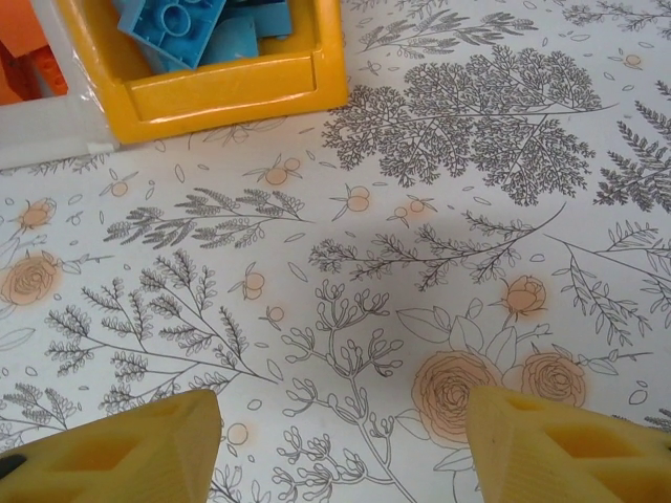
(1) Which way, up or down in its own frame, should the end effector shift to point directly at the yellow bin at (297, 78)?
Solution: Up
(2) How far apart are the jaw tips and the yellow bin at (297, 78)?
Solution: Approx. 6.4 in
